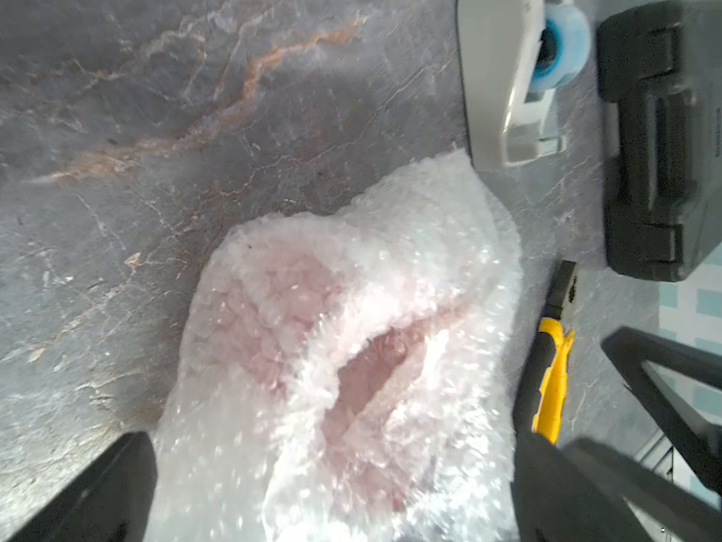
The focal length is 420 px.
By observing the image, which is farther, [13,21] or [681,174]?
[681,174]

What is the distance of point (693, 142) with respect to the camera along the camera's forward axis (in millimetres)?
379

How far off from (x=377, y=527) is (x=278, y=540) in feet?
0.126

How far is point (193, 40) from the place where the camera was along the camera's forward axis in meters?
0.173

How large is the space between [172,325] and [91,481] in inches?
4.65

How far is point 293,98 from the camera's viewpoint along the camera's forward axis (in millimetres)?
207

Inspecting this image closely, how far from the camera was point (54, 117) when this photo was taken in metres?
0.146

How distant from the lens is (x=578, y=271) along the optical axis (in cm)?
38.7

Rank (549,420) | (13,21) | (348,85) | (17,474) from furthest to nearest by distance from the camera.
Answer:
(549,420) > (348,85) > (17,474) > (13,21)

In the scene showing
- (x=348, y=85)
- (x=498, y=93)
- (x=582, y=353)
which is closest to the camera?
(x=348, y=85)

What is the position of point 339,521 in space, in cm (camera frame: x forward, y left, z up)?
(14.2, 0.8, -7.3)

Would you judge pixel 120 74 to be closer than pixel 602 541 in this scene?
No

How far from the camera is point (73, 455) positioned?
0.560 ft

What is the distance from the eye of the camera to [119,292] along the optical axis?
17.1cm

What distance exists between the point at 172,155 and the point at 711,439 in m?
0.250

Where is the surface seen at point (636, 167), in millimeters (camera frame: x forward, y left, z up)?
(397, -246, 90)

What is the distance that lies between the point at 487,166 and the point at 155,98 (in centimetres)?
21.3

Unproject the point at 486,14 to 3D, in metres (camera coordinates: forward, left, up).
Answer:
(0.258, -0.078, 0.150)

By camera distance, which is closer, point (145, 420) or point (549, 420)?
point (145, 420)

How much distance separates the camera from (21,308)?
0.151 m

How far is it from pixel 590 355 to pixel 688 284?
0.726ft

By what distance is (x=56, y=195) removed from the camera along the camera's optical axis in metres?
0.152

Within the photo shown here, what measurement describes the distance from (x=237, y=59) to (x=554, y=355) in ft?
1.042
